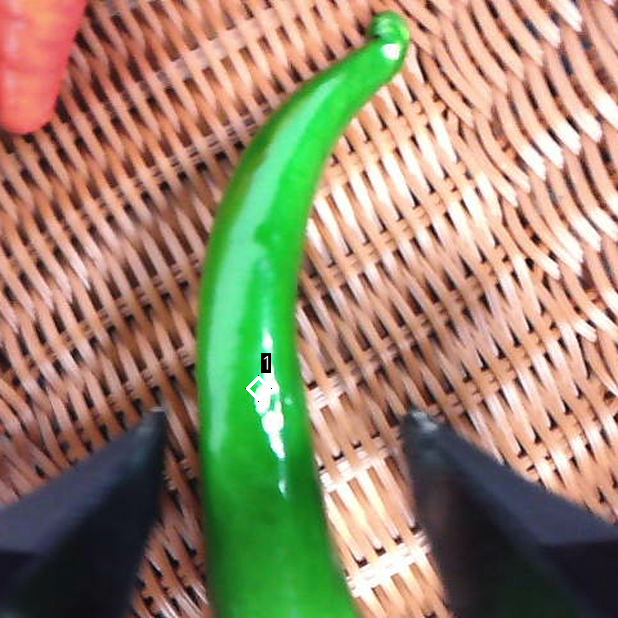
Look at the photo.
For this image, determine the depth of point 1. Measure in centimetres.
About 12.5 cm.
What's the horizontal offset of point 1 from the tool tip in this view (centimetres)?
0.6 cm to the left.
